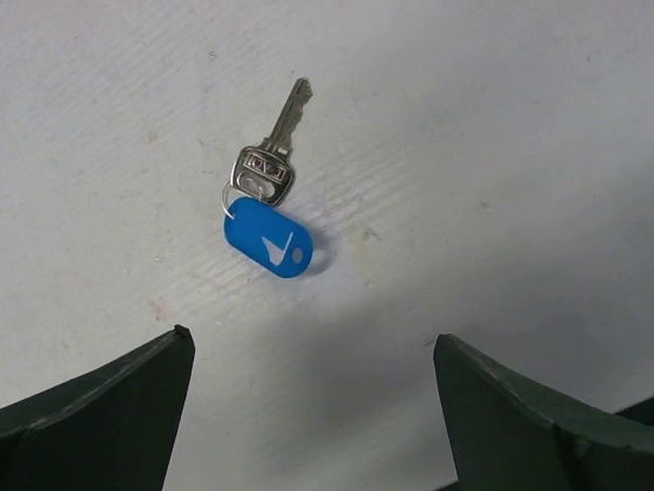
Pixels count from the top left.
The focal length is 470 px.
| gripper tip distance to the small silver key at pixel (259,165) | 0.086 metres |
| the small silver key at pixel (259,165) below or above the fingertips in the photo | above |
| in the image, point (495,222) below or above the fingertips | above |
